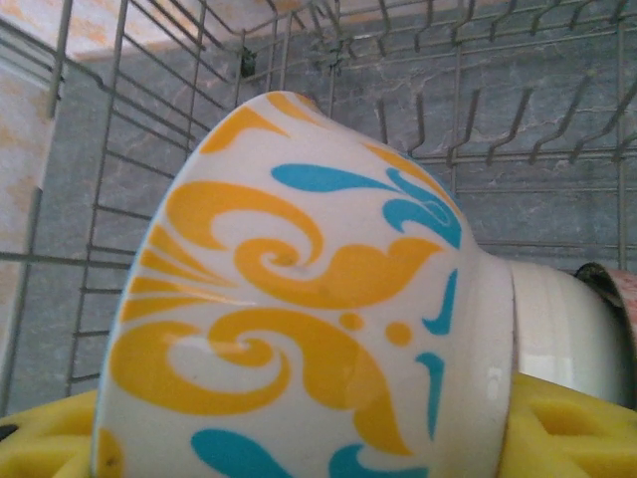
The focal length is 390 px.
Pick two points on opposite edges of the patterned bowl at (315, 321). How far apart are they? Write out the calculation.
Real size ≈ 6.5 cm
Edges: (127, 284), (511, 284)
Apparent size = 511 - 127 = 384 px
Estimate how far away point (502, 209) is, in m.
0.319
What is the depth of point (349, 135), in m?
0.081
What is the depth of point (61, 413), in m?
0.066
